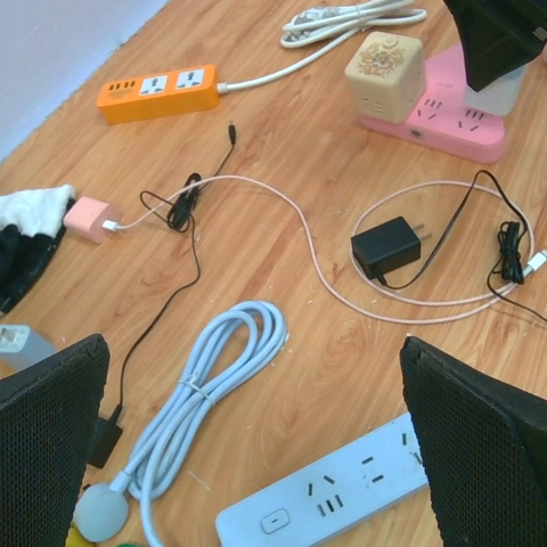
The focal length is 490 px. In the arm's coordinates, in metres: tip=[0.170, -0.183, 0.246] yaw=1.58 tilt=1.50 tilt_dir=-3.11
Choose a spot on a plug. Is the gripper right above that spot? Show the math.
Plug: pixel (386, 245)
Going straight down, the gripper lands at: (338, 493)
Error right in the image ≈ 0.056 m
Error up in the image ≈ 0.191 m
Image right, in the arm's axes = (cos(yaw), sin(yaw)) = (cos(1.58), sin(1.58)) = (-0.009, 1.000)
Image up, in the arm's axes = (-sin(yaw), cos(yaw)) = (-1.000, -0.009)
Move = error right × image right + error up × image up = 0.056 × (-0.009, 1.000) + 0.191 × (-1.000, -0.009) = (-0.192, 0.054) m
New position = tip + move = (0.170, -0.183) + (-0.192, 0.054) = (-0.022, -0.129) m
Distance to move = √((-0.192)² + 0.054²) = 0.199 m
Lined up (within 0.02 m)? 0.199 ≥ 0.02, so no
